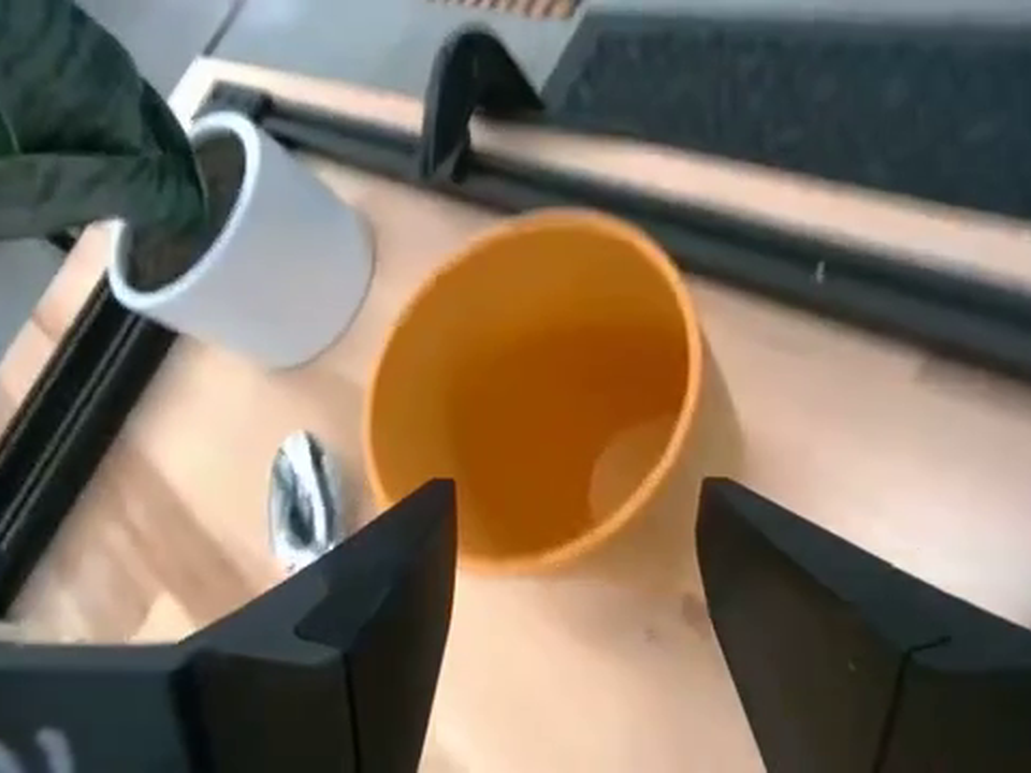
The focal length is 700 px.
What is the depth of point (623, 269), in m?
0.160
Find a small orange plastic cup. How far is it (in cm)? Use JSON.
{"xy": [538, 383], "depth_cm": 20.1}
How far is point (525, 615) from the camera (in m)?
0.238
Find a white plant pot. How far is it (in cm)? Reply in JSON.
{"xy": [250, 241], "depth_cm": 28.2}
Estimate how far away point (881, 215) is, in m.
0.218
